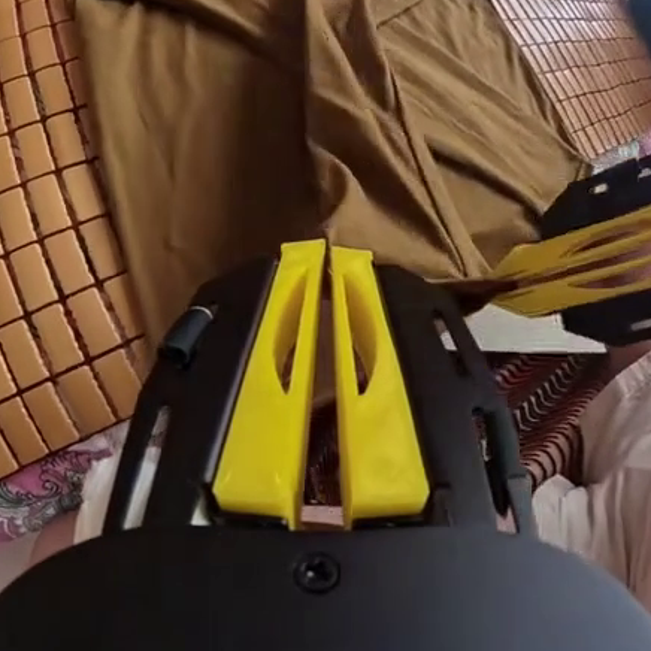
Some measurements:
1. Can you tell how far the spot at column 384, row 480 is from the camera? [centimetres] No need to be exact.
7 centimetres
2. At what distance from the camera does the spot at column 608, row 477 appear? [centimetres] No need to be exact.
33 centimetres
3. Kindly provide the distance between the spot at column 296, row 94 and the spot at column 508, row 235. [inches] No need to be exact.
9 inches
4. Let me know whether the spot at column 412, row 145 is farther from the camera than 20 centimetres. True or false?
true
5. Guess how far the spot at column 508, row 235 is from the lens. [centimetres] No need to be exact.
36 centimetres
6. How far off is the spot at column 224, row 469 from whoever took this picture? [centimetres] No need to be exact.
7 centimetres
